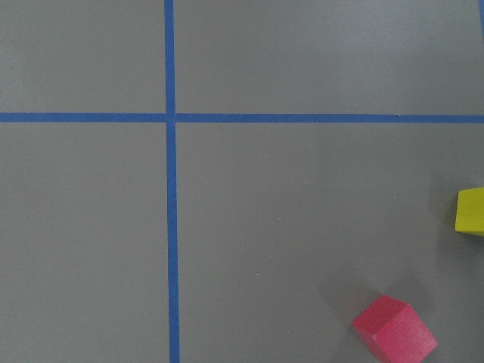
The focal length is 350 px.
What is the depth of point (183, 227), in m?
0.366
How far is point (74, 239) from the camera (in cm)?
35.0
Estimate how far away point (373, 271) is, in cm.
39.0
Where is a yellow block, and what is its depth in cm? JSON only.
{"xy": [470, 219], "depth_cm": 38.8}
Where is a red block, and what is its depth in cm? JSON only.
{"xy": [390, 327], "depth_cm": 33.5}
